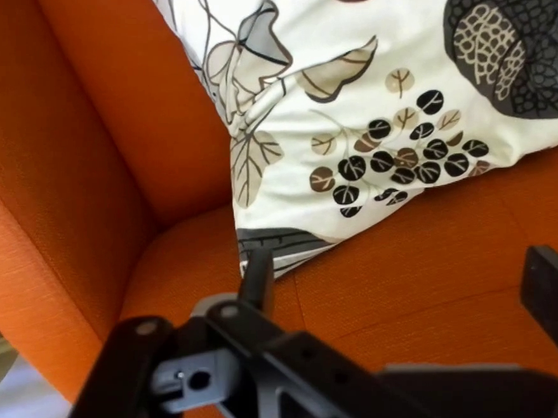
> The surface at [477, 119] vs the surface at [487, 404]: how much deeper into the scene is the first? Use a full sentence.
The distance from the camera to the surface at [477, 119] exceeds that to the surface at [487, 404] by 279 mm.
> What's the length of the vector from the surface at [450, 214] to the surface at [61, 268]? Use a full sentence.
Measured in 3D, the distance from the surface at [450, 214] to the surface at [61, 268] is 338 mm.
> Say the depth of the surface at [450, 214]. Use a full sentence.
The surface at [450, 214] appears at a camera distance of 381 mm.
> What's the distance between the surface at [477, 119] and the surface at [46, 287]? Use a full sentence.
Measured in 3D, the distance from the surface at [477, 119] to the surface at [46, 287] is 387 mm.
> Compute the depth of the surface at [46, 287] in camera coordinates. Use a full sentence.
Seen from the camera, the surface at [46, 287] lies at a depth of 416 mm.
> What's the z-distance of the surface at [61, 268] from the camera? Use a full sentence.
As far as I can tell, the surface at [61, 268] is 421 mm from the camera.
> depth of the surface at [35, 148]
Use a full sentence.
The surface at [35, 148] sits 432 mm from the camera.
